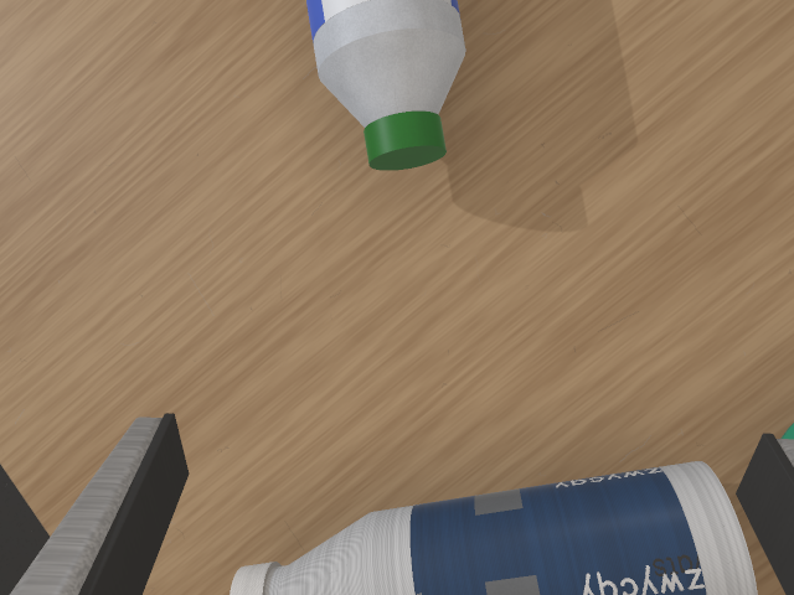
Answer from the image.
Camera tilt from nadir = 8 deg
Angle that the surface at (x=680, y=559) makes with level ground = 12 deg
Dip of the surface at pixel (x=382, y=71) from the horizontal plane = 34 deg
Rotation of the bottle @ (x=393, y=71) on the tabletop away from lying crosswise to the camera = 81 deg
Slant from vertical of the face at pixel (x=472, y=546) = 50 deg
